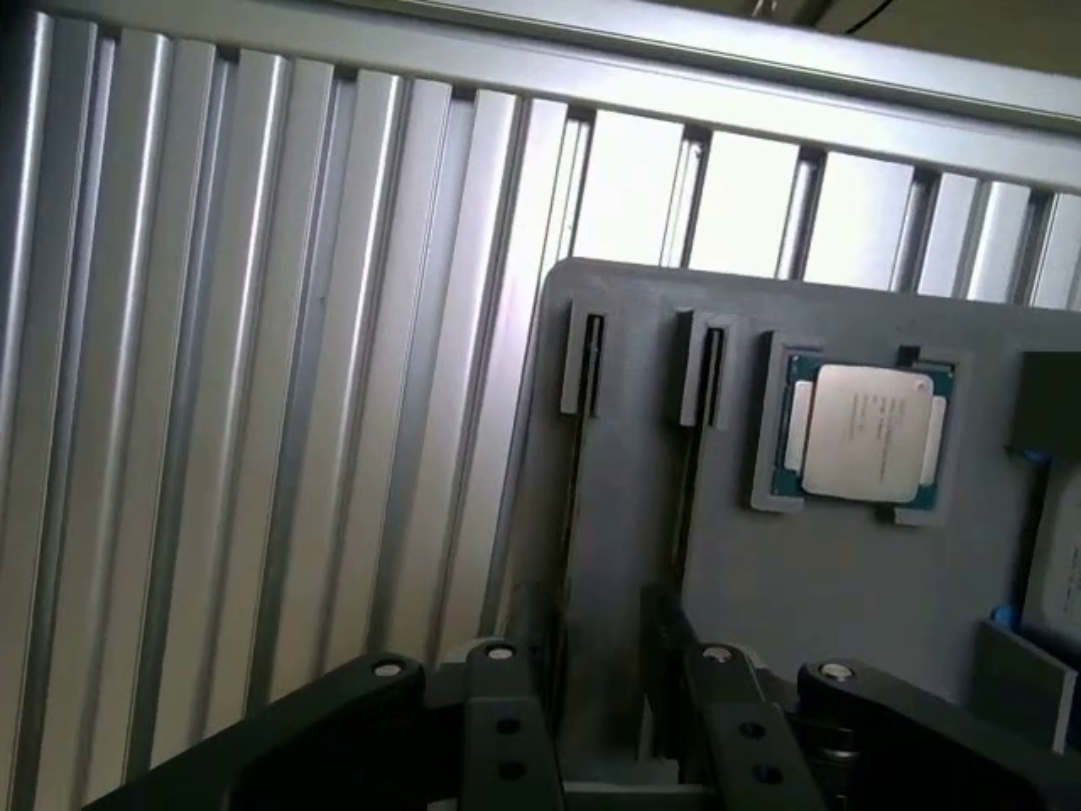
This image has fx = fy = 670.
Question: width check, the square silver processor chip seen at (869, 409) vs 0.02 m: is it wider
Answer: yes

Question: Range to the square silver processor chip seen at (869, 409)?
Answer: 8.2 in

